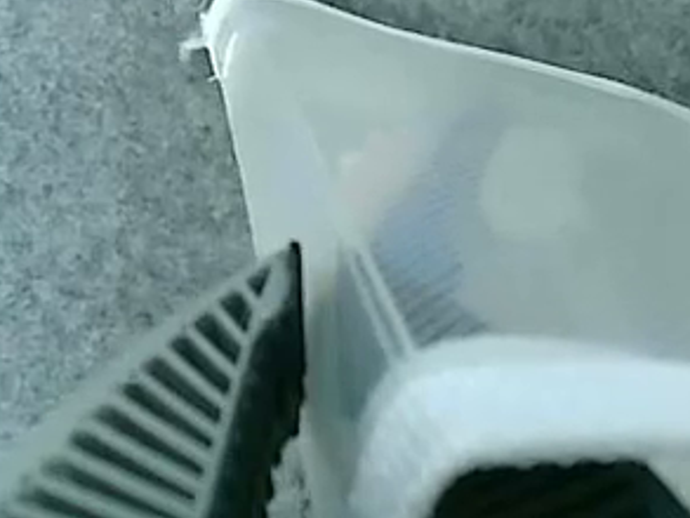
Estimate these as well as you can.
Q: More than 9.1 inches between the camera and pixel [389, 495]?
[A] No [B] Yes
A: [A]
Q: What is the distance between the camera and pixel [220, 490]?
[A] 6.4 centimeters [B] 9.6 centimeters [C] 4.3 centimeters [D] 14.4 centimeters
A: [B]
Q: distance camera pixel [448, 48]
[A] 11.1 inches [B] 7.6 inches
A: [A]
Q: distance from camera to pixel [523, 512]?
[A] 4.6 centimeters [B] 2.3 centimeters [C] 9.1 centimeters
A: [C]
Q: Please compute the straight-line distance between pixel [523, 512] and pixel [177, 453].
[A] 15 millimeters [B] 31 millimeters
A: [B]
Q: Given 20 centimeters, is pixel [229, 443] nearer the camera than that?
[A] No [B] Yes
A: [B]
